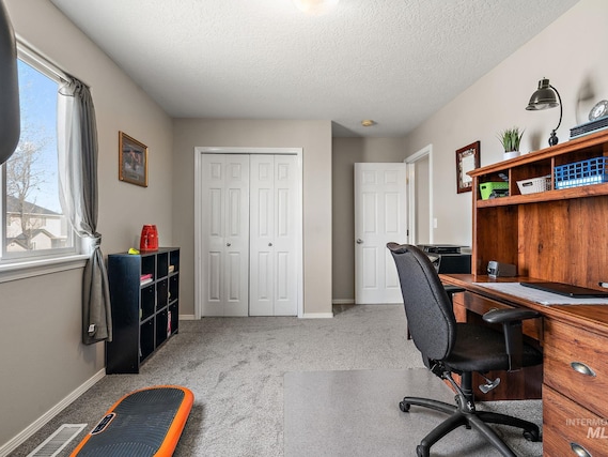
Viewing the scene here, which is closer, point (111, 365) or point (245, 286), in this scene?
point (111, 365)

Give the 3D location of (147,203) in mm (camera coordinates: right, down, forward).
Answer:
(-1546, -243, 3211)

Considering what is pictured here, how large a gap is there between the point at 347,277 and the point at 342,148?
1.86 metres

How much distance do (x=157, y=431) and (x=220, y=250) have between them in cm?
250

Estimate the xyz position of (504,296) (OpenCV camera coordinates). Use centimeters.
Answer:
(101, 34, 165)

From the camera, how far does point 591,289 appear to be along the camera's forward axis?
171 cm

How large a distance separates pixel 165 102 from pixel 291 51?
5.49ft

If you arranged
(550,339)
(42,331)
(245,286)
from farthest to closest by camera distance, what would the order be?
(245,286)
(42,331)
(550,339)

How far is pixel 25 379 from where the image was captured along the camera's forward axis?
172cm

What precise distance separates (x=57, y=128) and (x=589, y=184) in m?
2.95

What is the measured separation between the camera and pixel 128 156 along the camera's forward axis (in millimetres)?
2809

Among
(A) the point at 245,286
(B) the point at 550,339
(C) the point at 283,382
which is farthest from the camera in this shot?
(A) the point at 245,286

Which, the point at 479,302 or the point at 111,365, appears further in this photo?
the point at 111,365

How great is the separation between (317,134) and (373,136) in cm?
111

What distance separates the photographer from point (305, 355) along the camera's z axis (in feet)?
9.20

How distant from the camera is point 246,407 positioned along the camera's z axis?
6.63ft

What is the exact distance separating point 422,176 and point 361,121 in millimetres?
1550

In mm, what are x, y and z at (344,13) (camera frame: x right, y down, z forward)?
(250, -1326, 2014)

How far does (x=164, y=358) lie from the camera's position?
108 inches

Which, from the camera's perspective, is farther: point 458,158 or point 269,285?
point 269,285

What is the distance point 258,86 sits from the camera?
3001 mm

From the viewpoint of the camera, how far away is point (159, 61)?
2.59 m

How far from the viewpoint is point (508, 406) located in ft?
6.73
